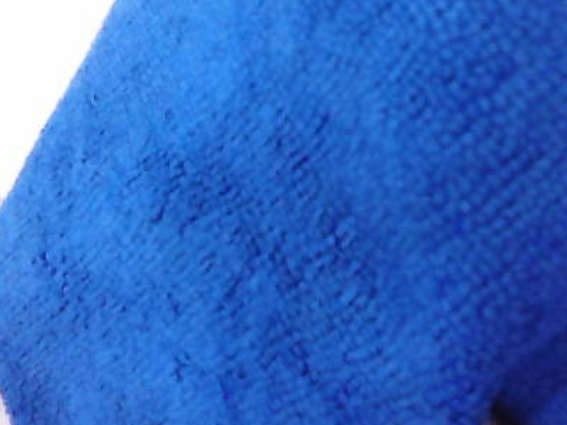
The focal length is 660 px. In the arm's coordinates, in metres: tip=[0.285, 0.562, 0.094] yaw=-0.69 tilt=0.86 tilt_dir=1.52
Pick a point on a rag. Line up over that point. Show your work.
Rag: pixel (352, 191)
Going straight down, the gripper lands at: (289, 372)
Gap right in the picture ≈ 0.014 m
Gap up in the picture ≈ 0.031 m
Picture right, in the arm's axes = (cos(yaw), sin(yaw)) = (cos(-0.69), sin(-0.69)) = (0.771, -0.637)
Picture up, in the arm's axes = (-sin(yaw), cos(yaw)) = (0.637, 0.771)
Move = gap right × picture right + gap up × picture up = 0.014 × (0.771, -0.637) + 0.031 × (0.637, 0.771) = (0.031, 0.015) m
Target = tip + move = (0.285, 0.562) + (0.031, 0.015) = (0.316, 0.577) m
Length of the move = √(0.031² + 0.015²) = 0.034 m
Lined up already (within 0.02 m)? 0.034 ≥ 0.02, so no
